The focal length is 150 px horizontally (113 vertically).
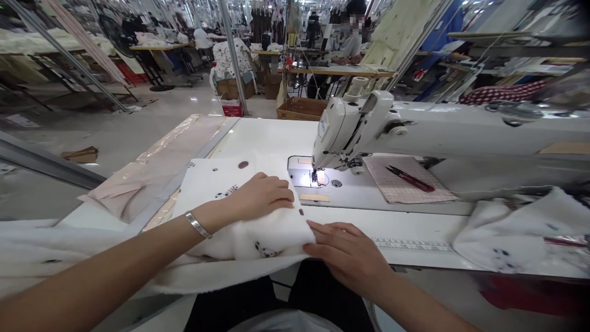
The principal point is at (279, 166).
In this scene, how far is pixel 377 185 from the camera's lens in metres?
0.333

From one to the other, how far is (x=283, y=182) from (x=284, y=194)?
0.095ft

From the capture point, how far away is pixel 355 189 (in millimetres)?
328

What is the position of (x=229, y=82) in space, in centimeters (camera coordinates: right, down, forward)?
(-73.2, -163.8, 212.4)

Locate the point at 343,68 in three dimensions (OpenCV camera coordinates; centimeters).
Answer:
(62.8, -128.1, 142.9)

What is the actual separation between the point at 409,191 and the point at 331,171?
167 millimetres

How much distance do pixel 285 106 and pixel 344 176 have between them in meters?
1.354

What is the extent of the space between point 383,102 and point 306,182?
0.248 metres

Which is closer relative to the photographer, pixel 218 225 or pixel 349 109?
pixel 349 109

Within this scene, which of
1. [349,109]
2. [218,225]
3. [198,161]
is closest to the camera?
[349,109]

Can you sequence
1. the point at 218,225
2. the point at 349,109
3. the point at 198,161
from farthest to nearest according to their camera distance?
1. the point at 198,161
2. the point at 218,225
3. the point at 349,109

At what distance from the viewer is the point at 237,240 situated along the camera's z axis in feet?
0.743

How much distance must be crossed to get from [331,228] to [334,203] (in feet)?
0.296

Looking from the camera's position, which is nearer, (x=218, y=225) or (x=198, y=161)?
(x=218, y=225)

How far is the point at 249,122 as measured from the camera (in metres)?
0.531

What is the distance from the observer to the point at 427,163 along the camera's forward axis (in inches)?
14.59

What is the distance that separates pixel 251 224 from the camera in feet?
0.790

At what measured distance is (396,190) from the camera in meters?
0.316

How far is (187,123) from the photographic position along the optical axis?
51.9 cm

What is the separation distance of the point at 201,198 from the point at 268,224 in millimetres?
159

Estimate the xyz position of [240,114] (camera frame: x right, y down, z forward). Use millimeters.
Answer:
(-506, -897, 1867)

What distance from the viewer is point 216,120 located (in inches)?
20.97

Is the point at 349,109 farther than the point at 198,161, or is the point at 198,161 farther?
the point at 198,161
